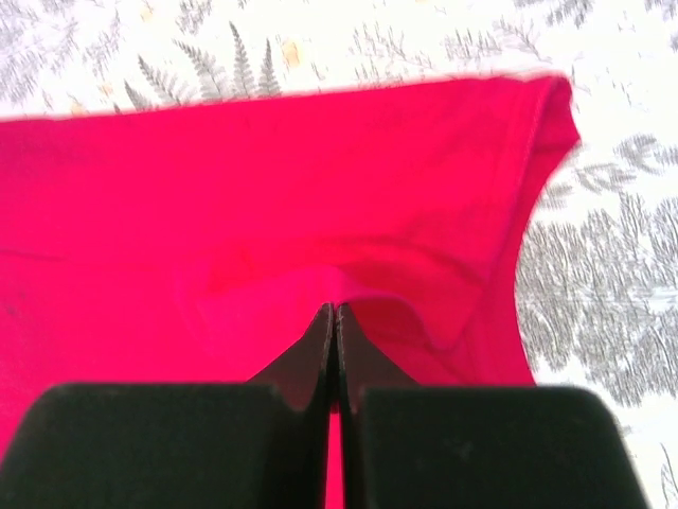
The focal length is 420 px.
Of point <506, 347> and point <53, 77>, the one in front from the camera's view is point <506, 347>.
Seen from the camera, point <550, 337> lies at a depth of 220 millimeters.
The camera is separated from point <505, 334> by 226 millimeters.
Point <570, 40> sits 197 millimeters from the camera.
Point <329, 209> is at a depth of 246 millimeters.
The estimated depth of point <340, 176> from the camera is 240 millimeters.
